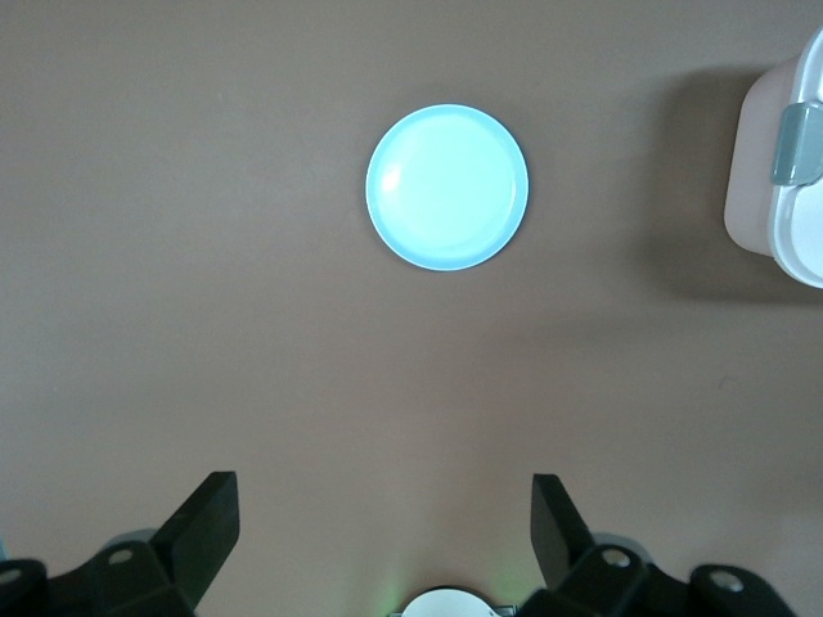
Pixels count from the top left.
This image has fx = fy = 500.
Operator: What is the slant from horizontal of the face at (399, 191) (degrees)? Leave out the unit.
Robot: 3
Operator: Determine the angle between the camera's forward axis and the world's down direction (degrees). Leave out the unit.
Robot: 13
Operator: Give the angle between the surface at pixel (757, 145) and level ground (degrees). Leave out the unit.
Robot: 80
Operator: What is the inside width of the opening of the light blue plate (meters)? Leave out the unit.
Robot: 0.171
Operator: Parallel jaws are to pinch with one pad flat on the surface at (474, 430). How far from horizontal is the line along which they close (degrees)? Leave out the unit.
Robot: 90
